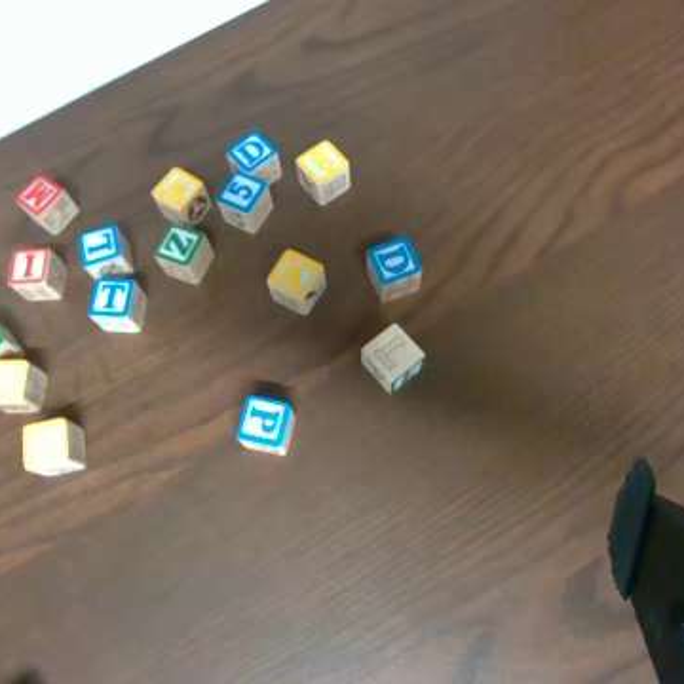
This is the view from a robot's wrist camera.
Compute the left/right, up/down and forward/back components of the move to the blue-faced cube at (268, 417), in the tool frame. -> left: 1.8 cm / down: 13.8 cm / forward: 26.6 cm
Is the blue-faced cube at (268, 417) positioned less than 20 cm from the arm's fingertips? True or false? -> false
